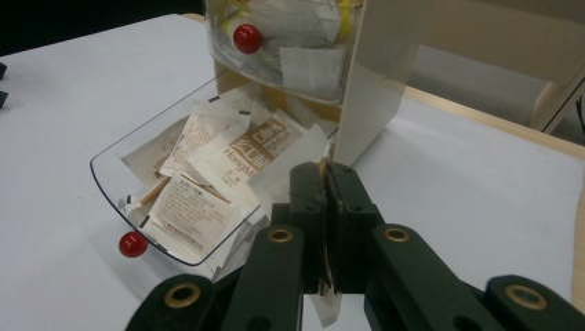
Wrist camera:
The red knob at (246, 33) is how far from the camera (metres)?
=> 0.179 metres.
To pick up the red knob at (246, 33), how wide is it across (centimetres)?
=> 1.7 centimetres.
